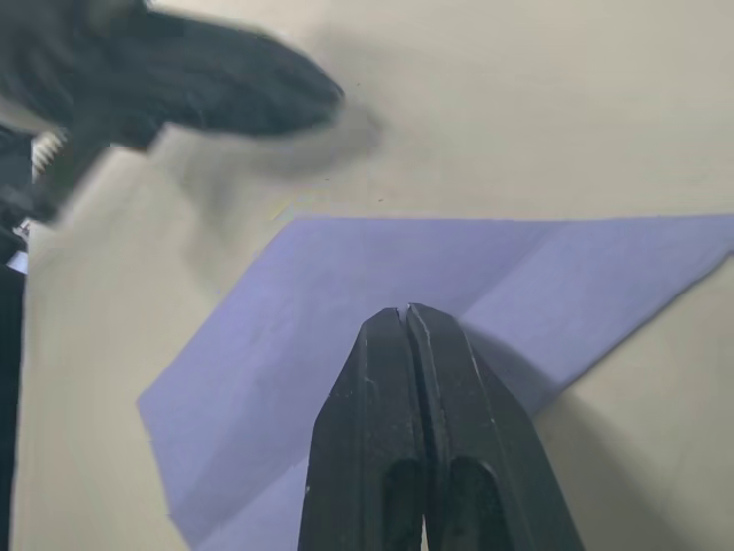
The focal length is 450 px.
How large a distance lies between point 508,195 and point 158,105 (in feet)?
0.362

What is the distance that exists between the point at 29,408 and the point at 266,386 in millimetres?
144

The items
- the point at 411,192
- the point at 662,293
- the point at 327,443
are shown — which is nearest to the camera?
the point at 327,443

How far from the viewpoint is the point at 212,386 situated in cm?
13.2

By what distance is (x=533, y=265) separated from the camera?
0.098 meters

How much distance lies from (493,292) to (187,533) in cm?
9.8

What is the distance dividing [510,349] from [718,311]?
0.037 metres

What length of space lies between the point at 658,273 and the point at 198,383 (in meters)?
0.124

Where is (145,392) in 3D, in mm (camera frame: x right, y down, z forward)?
(-76, 41, 152)

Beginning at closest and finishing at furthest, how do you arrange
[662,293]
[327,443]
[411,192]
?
1. [327,443]
2. [662,293]
3. [411,192]

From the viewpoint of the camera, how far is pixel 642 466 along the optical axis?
77 mm

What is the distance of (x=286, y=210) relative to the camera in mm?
158

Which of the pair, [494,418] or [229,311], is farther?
[229,311]

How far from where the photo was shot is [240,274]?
0.153 meters

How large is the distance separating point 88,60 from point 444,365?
0.140 meters

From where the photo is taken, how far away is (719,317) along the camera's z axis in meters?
0.080

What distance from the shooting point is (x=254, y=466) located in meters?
0.111

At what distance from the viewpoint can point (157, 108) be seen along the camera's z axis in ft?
0.464

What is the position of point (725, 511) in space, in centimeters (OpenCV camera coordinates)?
(5.7, 3.8, 7.1)

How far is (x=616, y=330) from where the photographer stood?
3.34 inches

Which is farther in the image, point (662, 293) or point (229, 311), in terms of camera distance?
point (229, 311)

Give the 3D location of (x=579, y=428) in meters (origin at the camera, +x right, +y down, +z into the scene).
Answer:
(0.040, 0.029, 0.083)
